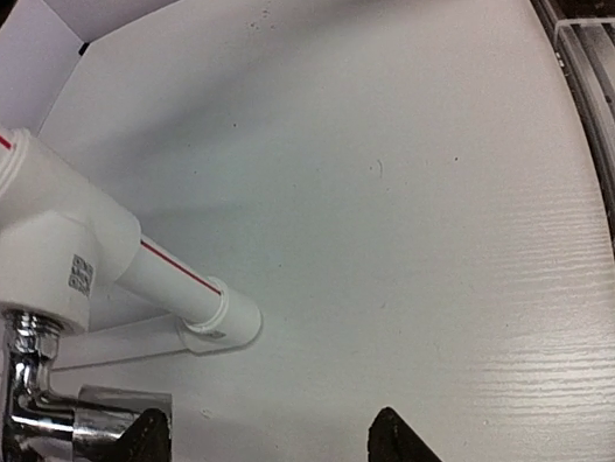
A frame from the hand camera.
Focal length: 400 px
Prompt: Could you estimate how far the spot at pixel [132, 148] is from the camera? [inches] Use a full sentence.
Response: Relative to the camera, the spot at pixel [132, 148] sits at a depth of 15.4 inches.

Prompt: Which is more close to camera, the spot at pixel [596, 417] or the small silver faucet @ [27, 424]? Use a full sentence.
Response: Between the spot at pixel [596, 417] and the small silver faucet @ [27, 424], the one that comes first in depth is the small silver faucet @ [27, 424].

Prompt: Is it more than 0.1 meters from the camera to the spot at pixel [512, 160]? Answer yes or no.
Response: yes

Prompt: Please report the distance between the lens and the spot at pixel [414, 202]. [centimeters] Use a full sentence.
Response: Along the camera's viewing axis, the spot at pixel [414, 202] is 24.8 centimeters out.

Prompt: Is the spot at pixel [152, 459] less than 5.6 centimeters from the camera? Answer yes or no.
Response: no

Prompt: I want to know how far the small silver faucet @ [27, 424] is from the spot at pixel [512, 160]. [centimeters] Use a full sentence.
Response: The real-world distance between the small silver faucet @ [27, 424] and the spot at pixel [512, 160] is approximately 28.0 centimeters.

